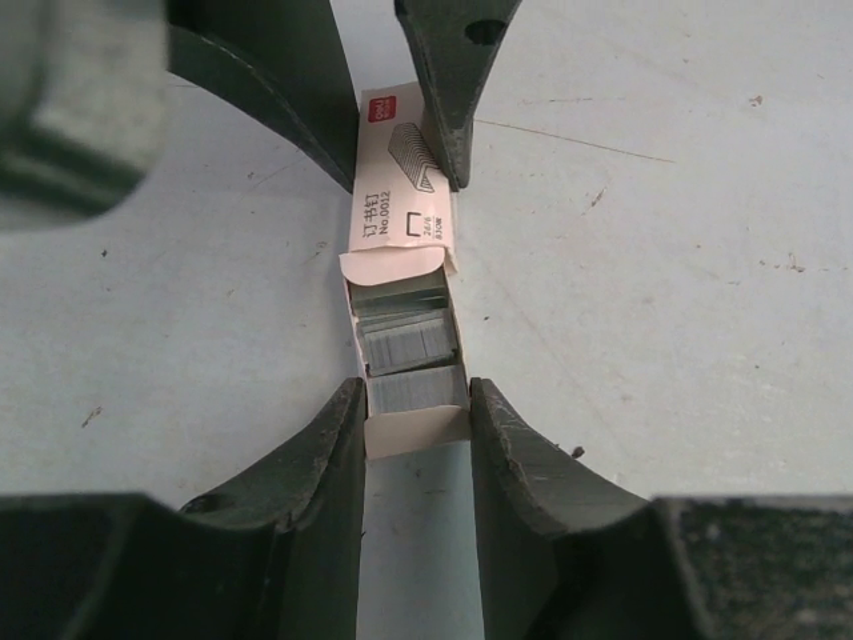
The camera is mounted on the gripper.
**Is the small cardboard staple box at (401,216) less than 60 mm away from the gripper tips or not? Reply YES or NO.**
YES.

